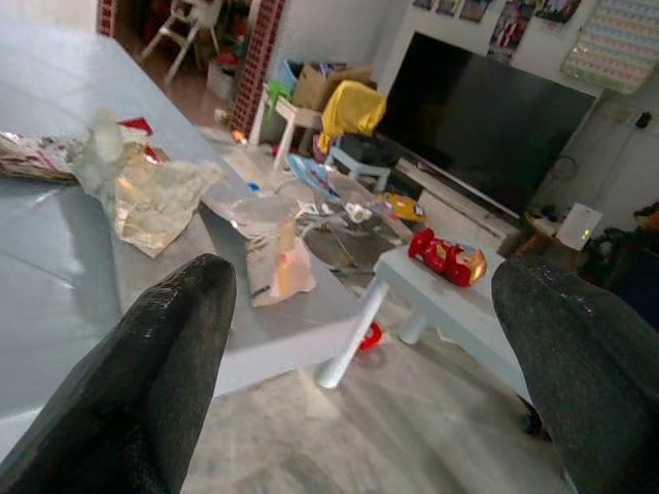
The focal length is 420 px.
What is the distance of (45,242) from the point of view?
0.27m

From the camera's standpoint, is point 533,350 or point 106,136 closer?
point 533,350

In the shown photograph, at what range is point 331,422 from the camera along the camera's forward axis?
1.10 meters

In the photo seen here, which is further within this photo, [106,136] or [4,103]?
[4,103]

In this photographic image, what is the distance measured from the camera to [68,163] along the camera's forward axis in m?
0.35

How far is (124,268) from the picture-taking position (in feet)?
0.90

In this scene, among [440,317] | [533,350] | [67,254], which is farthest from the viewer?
[440,317]

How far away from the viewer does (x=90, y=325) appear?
23.0 cm

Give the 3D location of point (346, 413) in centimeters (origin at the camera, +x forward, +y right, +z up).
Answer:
(114.9, 4.3, -47.3)

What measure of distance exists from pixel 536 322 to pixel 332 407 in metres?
1.16

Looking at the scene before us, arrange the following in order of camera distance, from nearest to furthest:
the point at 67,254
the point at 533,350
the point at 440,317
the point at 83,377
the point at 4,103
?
1. the point at 83,377
2. the point at 533,350
3. the point at 67,254
4. the point at 4,103
5. the point at 440,317

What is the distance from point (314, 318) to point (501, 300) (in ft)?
0.70

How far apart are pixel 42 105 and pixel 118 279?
0.32 metres

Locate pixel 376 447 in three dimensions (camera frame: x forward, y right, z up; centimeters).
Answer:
(108.9, 11.9, -53.7)

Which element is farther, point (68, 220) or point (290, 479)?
point (290, 479)

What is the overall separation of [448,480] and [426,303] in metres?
0.51

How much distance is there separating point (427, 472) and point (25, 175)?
111.0 centimetres

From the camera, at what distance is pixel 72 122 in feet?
1.46

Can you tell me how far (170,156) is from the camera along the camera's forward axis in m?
0.46

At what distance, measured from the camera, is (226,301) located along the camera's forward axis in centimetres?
9.4

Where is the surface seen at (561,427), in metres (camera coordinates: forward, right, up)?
(0.076, 0.042, -0.034)

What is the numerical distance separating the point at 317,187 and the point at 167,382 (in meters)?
1.56

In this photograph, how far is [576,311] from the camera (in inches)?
2.81
